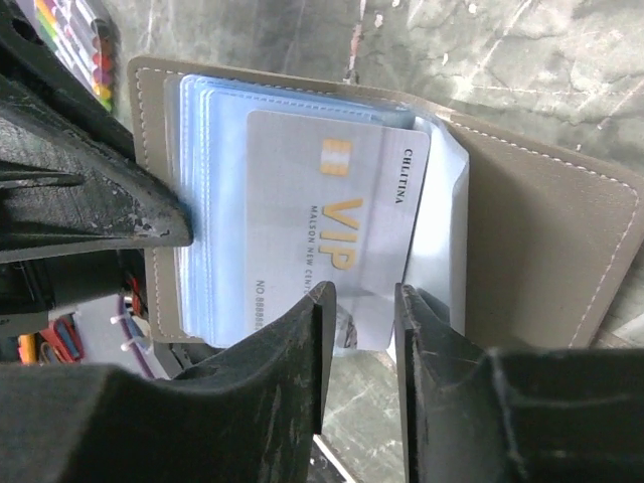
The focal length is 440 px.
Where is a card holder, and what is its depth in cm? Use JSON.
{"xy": [560, 206], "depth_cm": 11.2}
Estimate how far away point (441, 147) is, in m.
0.12
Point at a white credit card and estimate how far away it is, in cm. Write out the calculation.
Location: (333, 170)
Edge pixels: (247, 221), (410, 242)
Size in the image = sqrt((410 - 247)**2 + (242 - 221)**2) = 164 px
True size ~ 5.2 cm
Depth = focal length * true size / size in the image = 440 * 5.2 / 164 = 14.0 cm
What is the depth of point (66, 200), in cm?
13.6
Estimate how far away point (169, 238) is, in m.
0.14
